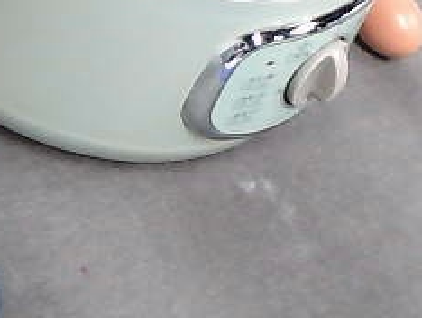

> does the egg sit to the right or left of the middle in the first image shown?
right
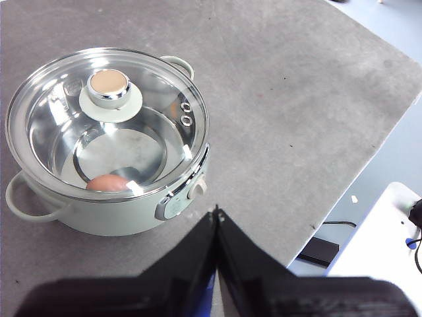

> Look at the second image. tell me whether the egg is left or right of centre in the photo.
left
